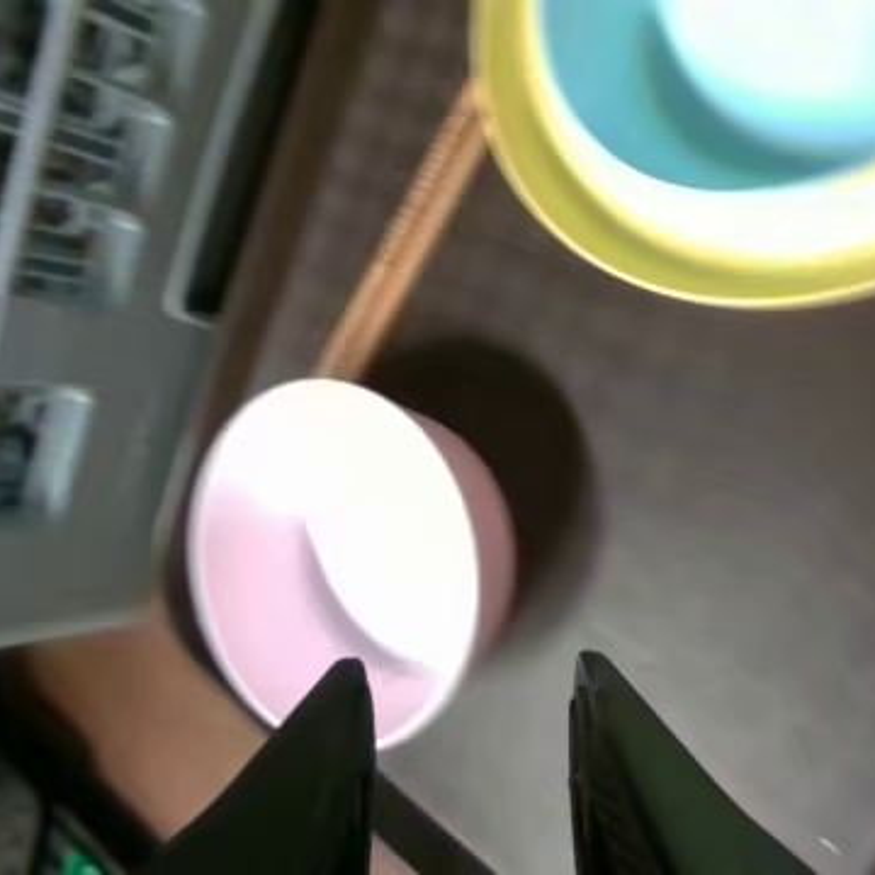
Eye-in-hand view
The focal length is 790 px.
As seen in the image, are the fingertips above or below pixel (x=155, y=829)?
In the image, the fingertips are above pixel (x=155, y=829).
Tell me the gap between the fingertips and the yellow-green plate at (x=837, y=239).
The gap from the gripper tips to the yellow-green plate at (x=837, y=239) is around 18.0 cm.
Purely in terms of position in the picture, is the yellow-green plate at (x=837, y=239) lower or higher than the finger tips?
In the picture, the yellow-green plate at (x=837, y=239) appears higher than the finger tips.
